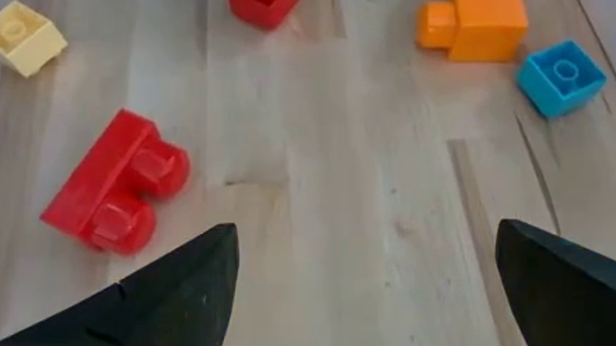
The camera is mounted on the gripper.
<question>Would shifting the yellow brick located at <18, 34> a little to the right in the picture bring it closer to the red plastic building block located at <133, 165> there?
a. yes
b. no</question>
<answer>a</answer>
<question>To increase the gap between the red plastic building block located at <133, 165> and the yellow brick located at <18, 34> by moving only the red plastic building block located at <133, 165>, do I sweep it left or right in the image?
a. right
b. left</question>
<answer>a</answer>
